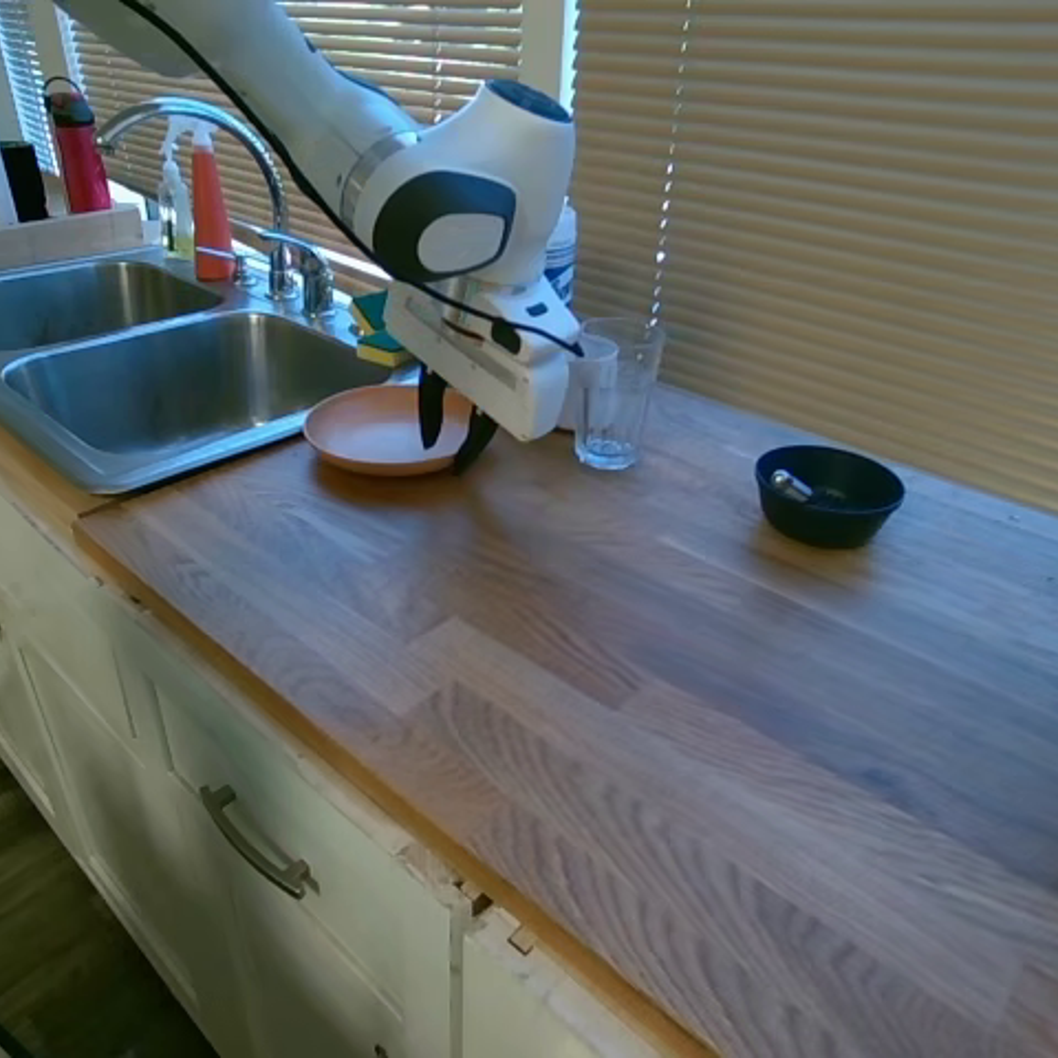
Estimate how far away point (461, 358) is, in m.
0.748
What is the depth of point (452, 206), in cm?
57.0
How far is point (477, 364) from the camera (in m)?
0.737
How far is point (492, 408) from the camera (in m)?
0.743
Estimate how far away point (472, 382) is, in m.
0.749
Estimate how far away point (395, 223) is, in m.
0.570
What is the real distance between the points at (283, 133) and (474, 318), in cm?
19.2
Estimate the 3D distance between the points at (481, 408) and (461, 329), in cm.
7.8
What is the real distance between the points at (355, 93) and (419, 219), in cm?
12.6
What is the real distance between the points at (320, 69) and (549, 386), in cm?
28.1
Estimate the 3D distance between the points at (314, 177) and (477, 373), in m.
0.206
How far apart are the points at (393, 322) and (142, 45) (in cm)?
39.5
